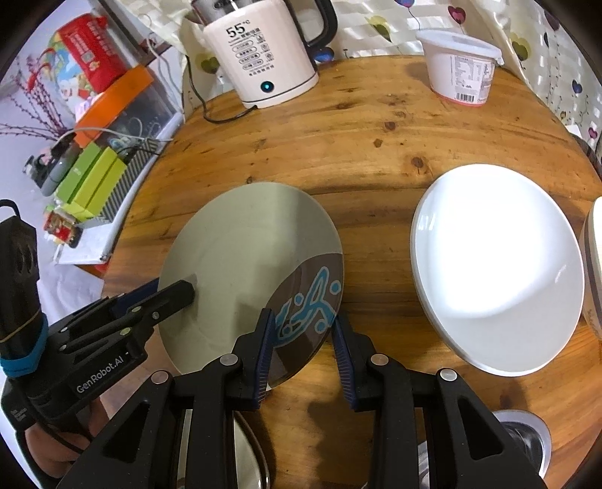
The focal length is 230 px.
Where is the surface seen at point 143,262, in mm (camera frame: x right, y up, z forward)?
(-203, -9, 251)

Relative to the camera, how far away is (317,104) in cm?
27.2

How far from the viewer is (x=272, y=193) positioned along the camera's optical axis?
0.160m

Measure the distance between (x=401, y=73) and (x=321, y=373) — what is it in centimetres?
42.0

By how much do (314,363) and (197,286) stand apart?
100 mm

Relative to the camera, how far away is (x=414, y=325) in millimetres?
131

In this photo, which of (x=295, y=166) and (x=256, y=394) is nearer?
(x=256, y=394)

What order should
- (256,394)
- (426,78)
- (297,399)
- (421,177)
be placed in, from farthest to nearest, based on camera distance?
(426,78), (421,177), (297,399), (256,394)

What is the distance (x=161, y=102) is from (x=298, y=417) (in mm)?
764

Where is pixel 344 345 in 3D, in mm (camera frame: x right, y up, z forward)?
(18, -38, 91)

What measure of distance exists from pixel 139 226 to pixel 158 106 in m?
0.446

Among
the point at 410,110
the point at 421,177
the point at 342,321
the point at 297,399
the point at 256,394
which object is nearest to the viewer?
the point at 256,394

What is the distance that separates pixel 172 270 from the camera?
0.165 metres

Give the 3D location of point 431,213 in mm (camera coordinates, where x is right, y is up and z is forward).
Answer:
(62, 20, 96)

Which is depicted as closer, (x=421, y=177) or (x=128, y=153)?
(x=421, y=177)

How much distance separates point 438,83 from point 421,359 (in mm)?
317

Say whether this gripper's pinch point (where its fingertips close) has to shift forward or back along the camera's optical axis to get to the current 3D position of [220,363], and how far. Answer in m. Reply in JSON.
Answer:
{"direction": "back", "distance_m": 0.055}

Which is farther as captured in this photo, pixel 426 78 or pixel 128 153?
pixel 128 153

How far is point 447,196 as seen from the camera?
0.096 m

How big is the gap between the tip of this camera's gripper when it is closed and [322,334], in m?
0.022

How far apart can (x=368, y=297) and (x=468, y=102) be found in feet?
0.933

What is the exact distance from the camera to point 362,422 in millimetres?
115

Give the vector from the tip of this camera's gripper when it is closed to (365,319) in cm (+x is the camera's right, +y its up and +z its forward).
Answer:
(4.1, -0.5, 1.5)

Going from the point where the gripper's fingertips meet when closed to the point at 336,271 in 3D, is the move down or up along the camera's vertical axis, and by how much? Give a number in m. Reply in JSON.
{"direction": "up", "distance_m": 0.028}

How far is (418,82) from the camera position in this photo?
0.784ft

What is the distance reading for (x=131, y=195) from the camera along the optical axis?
0.393 m

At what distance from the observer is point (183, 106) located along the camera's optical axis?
0.405m
